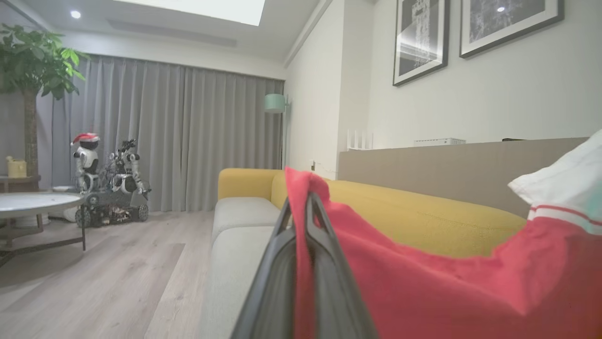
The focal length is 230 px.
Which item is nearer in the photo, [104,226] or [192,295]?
[192,295]

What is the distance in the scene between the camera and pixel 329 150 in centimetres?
201.1

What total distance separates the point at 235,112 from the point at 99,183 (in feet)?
6.518

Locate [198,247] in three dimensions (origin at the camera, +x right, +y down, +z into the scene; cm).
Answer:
(-90.7, 60.0, 202.1)

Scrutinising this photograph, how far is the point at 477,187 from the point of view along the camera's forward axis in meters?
0.818

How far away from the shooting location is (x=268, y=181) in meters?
2.762

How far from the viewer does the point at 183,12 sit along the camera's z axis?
2.525 meters

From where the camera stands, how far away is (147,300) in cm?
121.1

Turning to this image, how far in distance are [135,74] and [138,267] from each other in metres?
2.793

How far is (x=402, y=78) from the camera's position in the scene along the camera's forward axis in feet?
5.041

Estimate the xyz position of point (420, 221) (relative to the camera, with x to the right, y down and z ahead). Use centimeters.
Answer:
(36.7, 13.0, 70.4)

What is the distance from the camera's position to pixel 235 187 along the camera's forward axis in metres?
2.745

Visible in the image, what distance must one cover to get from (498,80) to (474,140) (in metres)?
0.278

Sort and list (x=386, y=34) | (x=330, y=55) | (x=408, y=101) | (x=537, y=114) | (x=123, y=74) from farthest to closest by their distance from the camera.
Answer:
(x=123, y=74), (x=330, y=55), (x=386, y=34), (x=408, y=101), (x=537, y=114)

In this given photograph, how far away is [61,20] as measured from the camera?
8.471ft

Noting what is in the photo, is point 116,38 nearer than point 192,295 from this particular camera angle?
No

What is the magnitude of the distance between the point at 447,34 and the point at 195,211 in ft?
11.318
